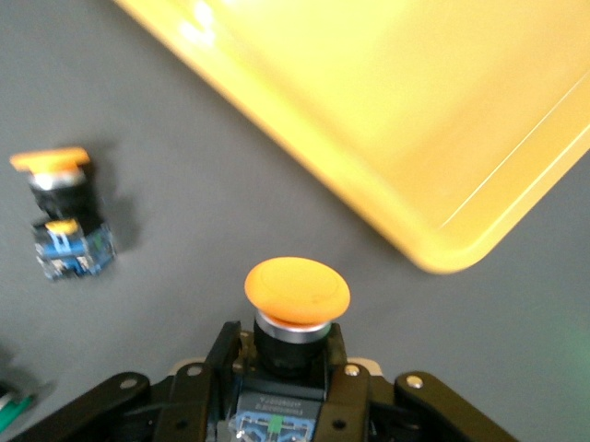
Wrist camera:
Compared to the yellow-capped button near column 297, row 290, how much farther from the lens is the spot at column 130, row 99? Round it.

approx. 10 cm

Of the spot at column 483, row 126 and the spot at column 352, row 390, which is a longer way from the camera?

the spot at column 483, row 126

Would the spot at column 512, row 325 be farther from the viewpoint than the spot at column 287, row 43? Answer yes or no.

yes

What's the distance to the spot at column 329, row 362 from the camera position? Round it.

approx. 13 cm

For this image, determine the depth of the spot at column 12, row 140. Round it.

approx. 22 cm

